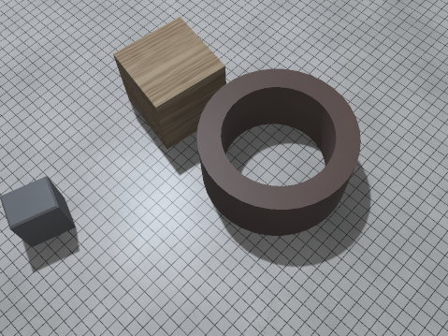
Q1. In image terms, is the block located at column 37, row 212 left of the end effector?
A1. yes

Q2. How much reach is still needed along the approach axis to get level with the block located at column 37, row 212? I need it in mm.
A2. 216

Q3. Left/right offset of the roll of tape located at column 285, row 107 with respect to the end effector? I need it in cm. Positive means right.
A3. +5.3

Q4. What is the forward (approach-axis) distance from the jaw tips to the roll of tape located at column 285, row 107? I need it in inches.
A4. 11.3

